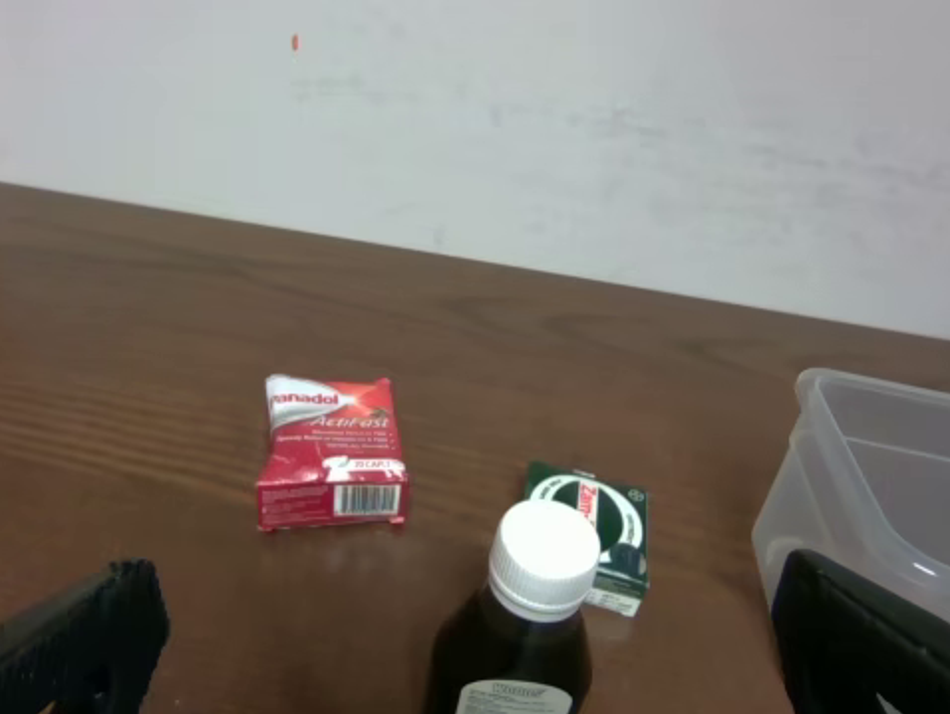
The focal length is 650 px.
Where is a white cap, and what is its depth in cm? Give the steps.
Position in the image: (543, 557)
Edge pixels: (529, 619), (558, 504)
Size in the image = √((558 - 529)² + (619 - 504)²) = 119 px
Real size ≈ 3.3 cm
Distance = focal length · real size / size in the image = 650 · 3.3 / 119 = 18.0 cm
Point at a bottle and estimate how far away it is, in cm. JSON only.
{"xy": [509, 653], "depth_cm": 18.7}
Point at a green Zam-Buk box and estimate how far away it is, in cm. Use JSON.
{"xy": [611, 504], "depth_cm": 31.8}
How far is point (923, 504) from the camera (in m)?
0.34
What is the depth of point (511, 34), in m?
0.50
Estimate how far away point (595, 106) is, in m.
0.52
